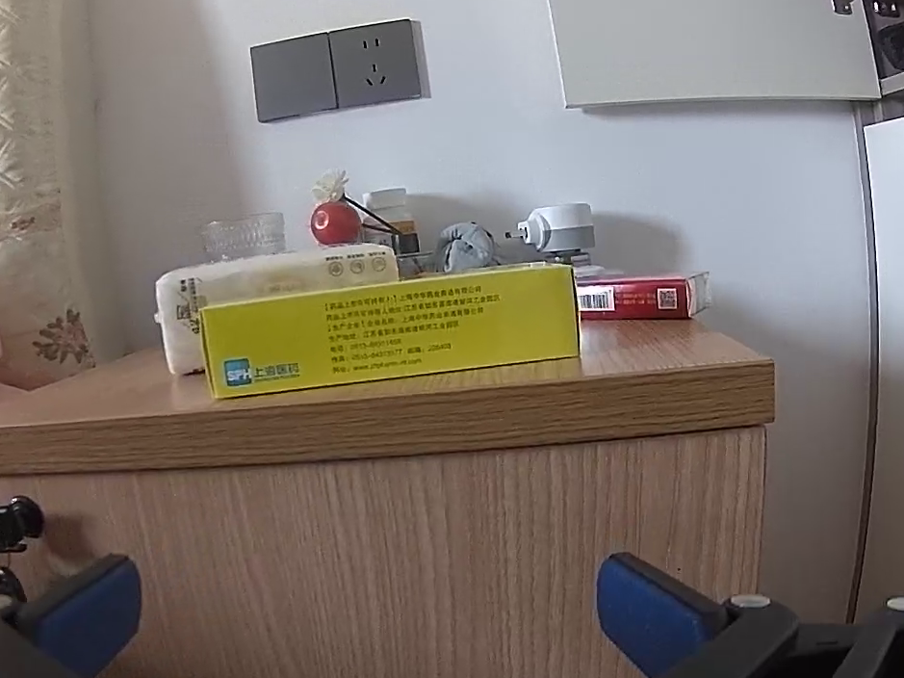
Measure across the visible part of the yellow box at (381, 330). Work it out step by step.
Actual span ≈ 15.6 cm
Endpoints: (204, 351), (576, 307)
Span in the image = √((576 - 204)² + (351 - 307)²) = 375 px
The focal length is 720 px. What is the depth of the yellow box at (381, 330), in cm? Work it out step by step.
Depth = focal length × actual span / span in the image = 720 × 15.6 / 375 = 30.0 cm
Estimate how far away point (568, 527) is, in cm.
27.6
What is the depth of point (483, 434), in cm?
26.6
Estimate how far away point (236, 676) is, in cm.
32.4
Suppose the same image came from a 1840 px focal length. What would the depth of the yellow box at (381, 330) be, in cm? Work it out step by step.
Depth = focal length × actual span / span in the image = 1840 × 15.6 / 375 = 76.5 cm
